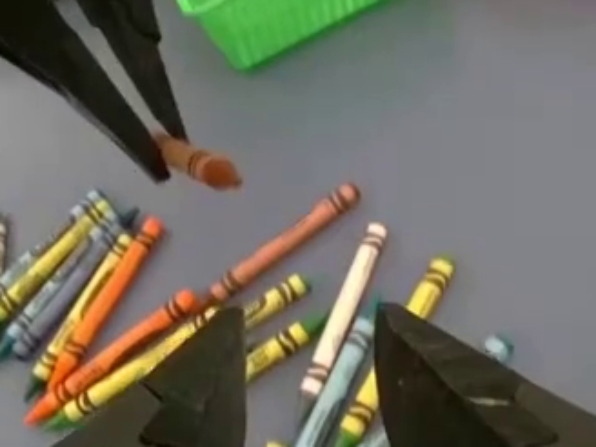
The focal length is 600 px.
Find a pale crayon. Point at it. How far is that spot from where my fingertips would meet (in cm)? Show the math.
Where the fingertips would meet: pixel (310, 340), depth ≈ 10.9 cm
Pale crayon: pixel (371, 244), depth ≈ 24.8 cm
Ahead = object depth − fingertip depth = 24.8 − 10.9 = 13.9 cm
Right of the fingertips ≈ 3.9 cm
Down from the fingertips ≈ -1.6 cm
Total distance = √(ahead² + right² + down²) = √(13.9² + 3.9² + (-1.6)²) = 14.5 cm
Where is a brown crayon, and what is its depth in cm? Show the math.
Location: (344, 198)
Edges: (210, 296), (357, 187)
Size in pixels = √((357 − 210)² + (296 − 187)²) = 183 px
Physical size ≈ 8.2 cm
Distance from the camera = focal length × physical size ÷ size in pixels = 600 × 8.2 ÷ 183 = 26.9 cm
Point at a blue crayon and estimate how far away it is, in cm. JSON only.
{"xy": [315, 431], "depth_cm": 21.7}
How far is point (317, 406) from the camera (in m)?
0.222
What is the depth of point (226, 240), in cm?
28.1
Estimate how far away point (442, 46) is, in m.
0.300
